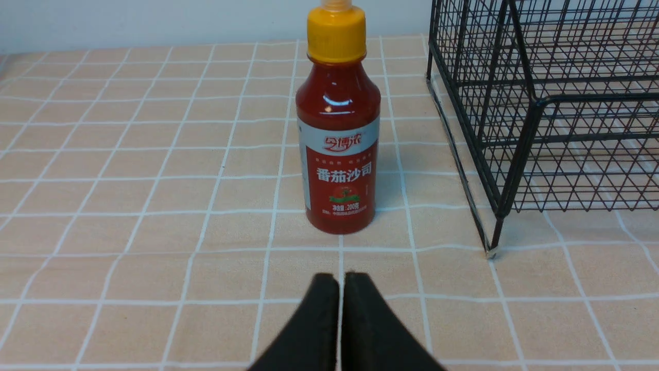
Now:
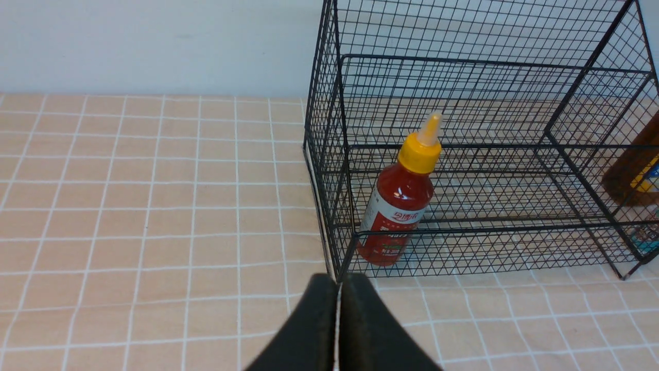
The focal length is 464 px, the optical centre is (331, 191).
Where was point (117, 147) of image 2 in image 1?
[198, 89]
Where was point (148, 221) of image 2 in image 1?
[225, 160]
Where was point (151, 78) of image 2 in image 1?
[242, 20]
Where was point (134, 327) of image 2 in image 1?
[192, 281]
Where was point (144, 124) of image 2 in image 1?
[232, 68]
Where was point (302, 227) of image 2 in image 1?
[431, 165]
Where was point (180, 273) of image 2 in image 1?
[261, 217]
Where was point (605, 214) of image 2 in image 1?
out of view
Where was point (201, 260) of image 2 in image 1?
[289, 203]
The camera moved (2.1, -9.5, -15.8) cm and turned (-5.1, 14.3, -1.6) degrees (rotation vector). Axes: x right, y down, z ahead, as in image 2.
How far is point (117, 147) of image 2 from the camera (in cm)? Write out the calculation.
Match in image 1: (198, 89)
Lens distortion: small
Without the rotation = (198, 89) rotated by (5.1, -14.3, 1.6) degrees = (58, 24)
Parallax in y = 24 − 147 = -123 px
Pixels from centre = 24 − 191 = -167 px
Depth = (focal length × move down − pixels from centre × move ahead) ÷ parallax = (464 × (-9.5) − (-167) × (-15.8)) ÷ (-123) = (-4408 − 2638.6) ÷ (-123) = -7046.6 ÷ (-123) = 57.3 cm
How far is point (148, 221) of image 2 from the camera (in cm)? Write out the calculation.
Match in image 1: (225, 160)
Lens distortion: small
Without the rotation = (225, 160) rotated by (5.1, -14.3, 1.6) degrees = (92, 108)
Parallax in y = 108 − 221 = -113 px
Pixels from centre = 108 − 191 = -83 px
Depth = (focal length × move down − pixels from centre × move ahead) ÷ parallax = (464 × (-9.5) − (-83) × (-15.8)) ÷ (-113) = (-4408 − 1311.4) ÷ (-113) = -5719.4 ÷ (-113) = 50.6 cm
